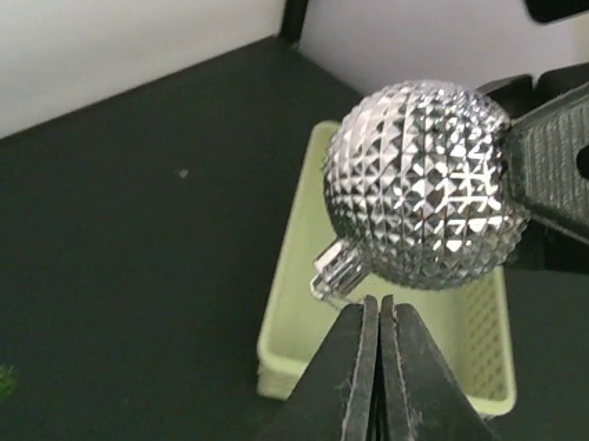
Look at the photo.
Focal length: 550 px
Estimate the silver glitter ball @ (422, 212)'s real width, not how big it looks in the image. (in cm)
Somewhere near 3.8cm.
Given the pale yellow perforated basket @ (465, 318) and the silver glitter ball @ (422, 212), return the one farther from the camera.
The pale yellow perforated basket lies farther out.
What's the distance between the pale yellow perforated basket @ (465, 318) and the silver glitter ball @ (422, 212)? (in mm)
Close to 479mm.
